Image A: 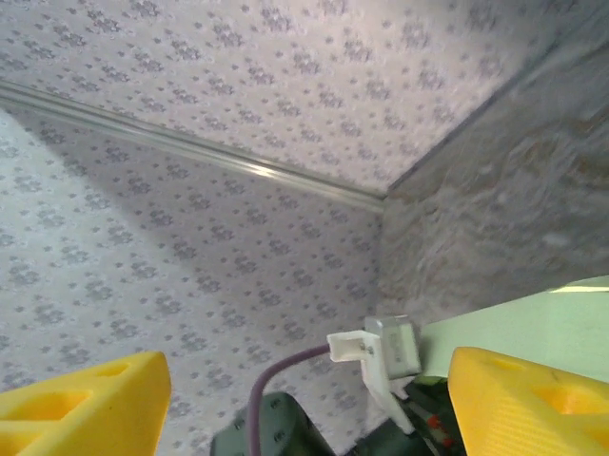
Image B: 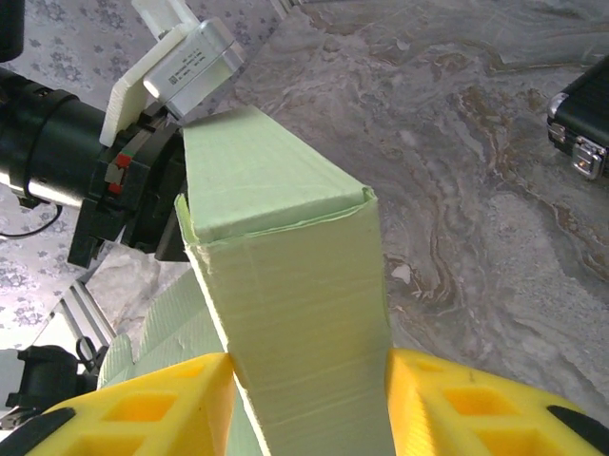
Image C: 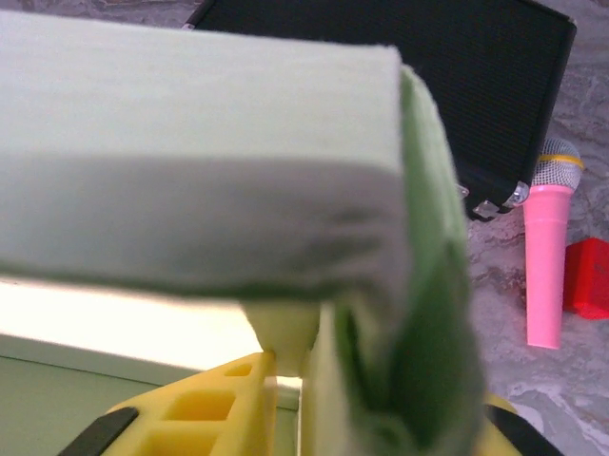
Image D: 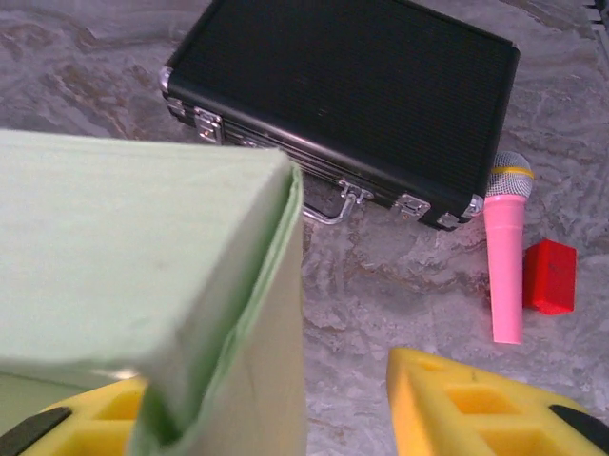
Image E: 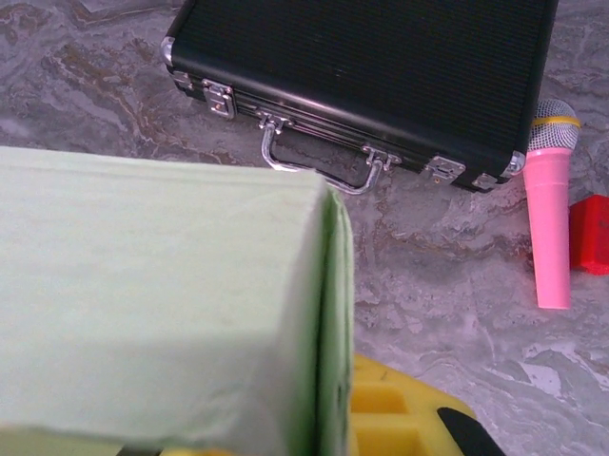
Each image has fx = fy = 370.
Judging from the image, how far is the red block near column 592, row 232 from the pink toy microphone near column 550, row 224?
The distance is about 35mm.
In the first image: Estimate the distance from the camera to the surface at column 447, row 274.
586mm from the camera.
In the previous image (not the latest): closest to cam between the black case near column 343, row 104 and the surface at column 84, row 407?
The surface at column 84, row 407 is nearer the lens.
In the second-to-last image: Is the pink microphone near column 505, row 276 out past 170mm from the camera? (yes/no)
yes
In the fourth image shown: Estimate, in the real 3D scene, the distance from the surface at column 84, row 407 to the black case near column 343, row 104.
approx 298mm
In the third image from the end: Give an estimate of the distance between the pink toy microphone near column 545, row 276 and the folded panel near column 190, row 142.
Looks like 324mm.
